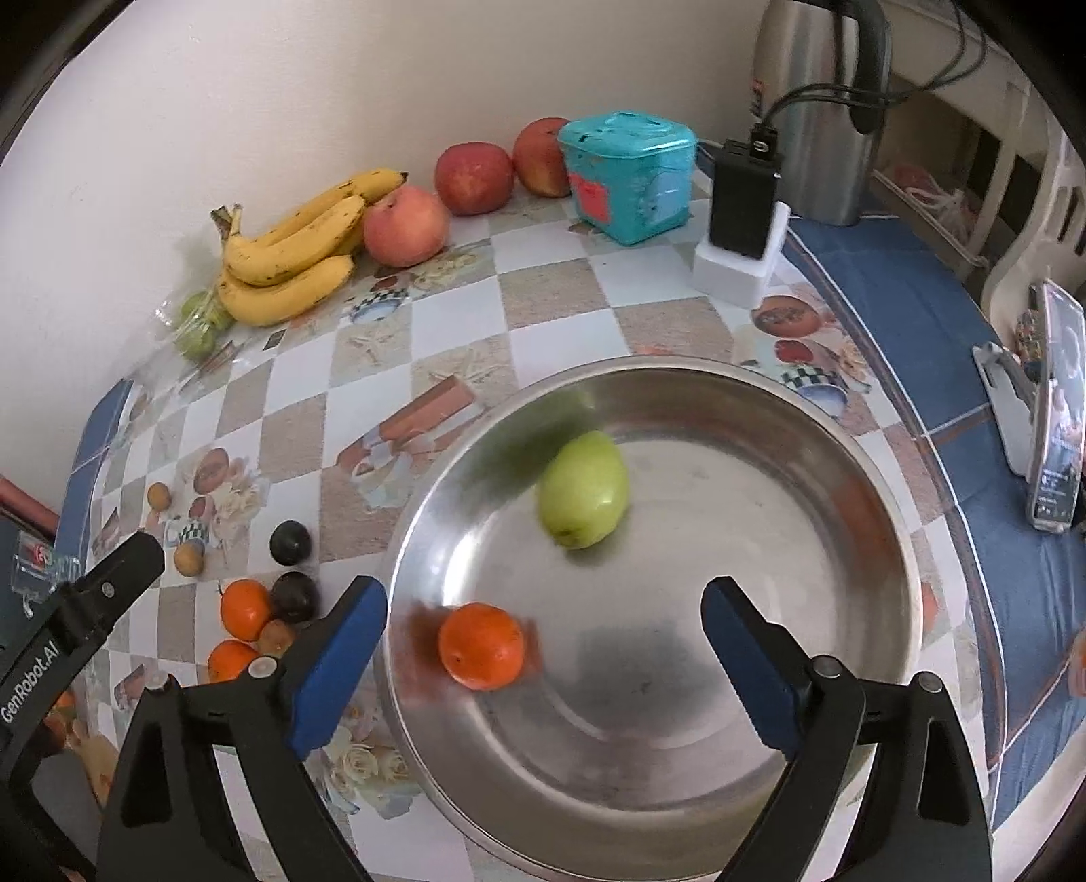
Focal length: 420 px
Compared with the orange fruit at [480, 641], which side edge of the frame is the black adapter farther from, right or left?
Answer:
Left.
Imagine wiping the image blank with a sideways stroke beginning at the left border. Does the black adapter vanish ahead of the centre point?
Answer:
No.
If objects were handed over in order from the top of the image to the bottom, which of the orange fruit at [480, 641] or the black adapter would be handed over first?
Answer:
The black adapter.
If paint floods the photo upward from the bottom, does the orange fruit at [480, 641] stay clear of it longer than the black adapter?
Answer:
No.
